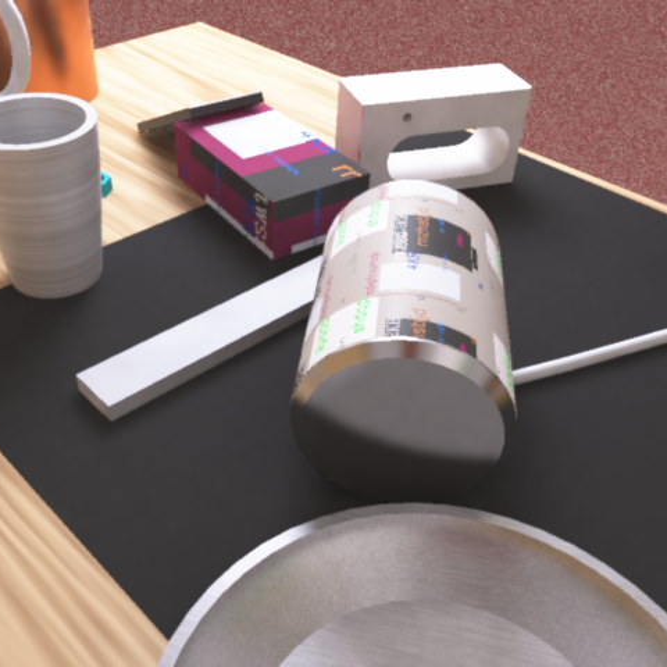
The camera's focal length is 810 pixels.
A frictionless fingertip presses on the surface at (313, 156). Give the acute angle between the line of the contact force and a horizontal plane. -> 90°
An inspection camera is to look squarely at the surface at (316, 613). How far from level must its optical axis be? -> 65°
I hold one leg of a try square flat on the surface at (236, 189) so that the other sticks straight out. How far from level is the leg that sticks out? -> 0°
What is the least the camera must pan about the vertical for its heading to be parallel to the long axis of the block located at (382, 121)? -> 68°
